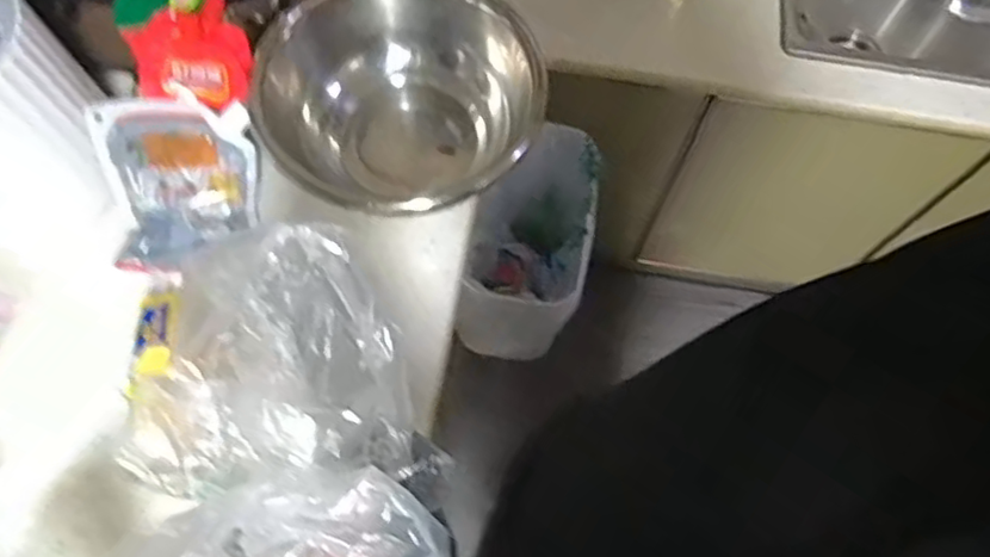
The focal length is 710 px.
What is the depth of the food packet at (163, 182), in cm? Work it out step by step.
Opposite edges: (170, 99), (170, 268)
True span ≈ 16.7 cm
Span in pixels = 268 - 99 = 169 px
Distance = focal length * true span / span in pixels = 710 * 16.7 / 169 = 70.2 cm
